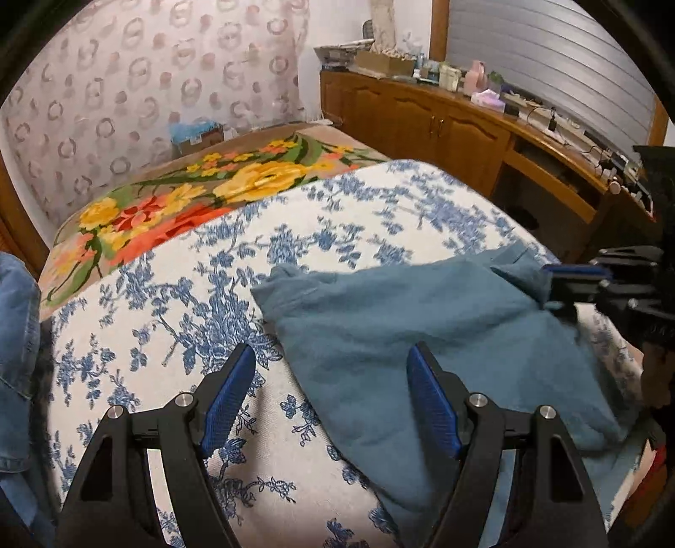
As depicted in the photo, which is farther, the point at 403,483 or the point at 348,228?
the point at 348,228

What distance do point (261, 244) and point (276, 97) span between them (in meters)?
1.839

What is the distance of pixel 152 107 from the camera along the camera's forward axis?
1.063 m

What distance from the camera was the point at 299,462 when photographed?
0.357 ft

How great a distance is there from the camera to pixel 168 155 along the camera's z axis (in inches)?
53.13

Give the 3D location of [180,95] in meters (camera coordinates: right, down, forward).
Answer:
(-0.950, -1.200, 1.119)

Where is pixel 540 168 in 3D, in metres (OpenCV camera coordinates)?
(0.850, -0.470, 0.721)

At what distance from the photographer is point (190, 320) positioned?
0.520 feet

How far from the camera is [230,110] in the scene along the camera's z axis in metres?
1.383

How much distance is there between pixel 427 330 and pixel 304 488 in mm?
105

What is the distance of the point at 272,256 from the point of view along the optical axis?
0.633 ft

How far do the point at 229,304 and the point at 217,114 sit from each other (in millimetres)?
1792

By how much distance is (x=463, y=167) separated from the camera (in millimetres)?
1067

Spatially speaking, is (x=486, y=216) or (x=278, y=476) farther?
(x=486, y=216)

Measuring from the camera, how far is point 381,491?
94 millimetres

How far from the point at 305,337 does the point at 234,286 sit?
7.8 centimetres

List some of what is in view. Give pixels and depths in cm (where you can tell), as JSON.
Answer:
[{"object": "patterned curtain", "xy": [147, 84]}, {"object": "blue pants", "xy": [421, 320]}, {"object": "bed", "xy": [236, 253], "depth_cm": 19.6}]

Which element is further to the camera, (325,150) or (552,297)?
(325,150)
